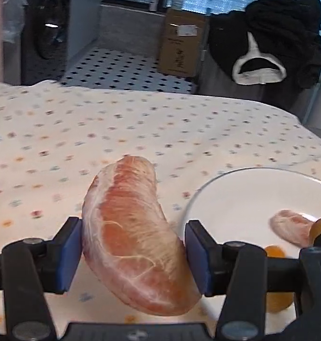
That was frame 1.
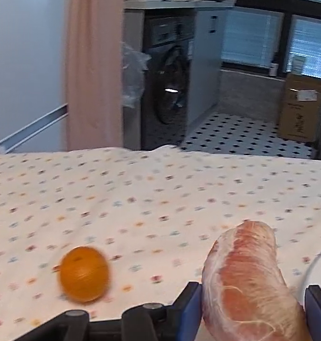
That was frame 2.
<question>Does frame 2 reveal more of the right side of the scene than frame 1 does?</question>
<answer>no</answer>
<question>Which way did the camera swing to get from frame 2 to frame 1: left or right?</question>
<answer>right</answer>
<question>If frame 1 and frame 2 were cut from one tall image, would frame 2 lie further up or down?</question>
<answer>up</answer>
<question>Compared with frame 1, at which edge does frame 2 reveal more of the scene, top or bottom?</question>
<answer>top</answer>
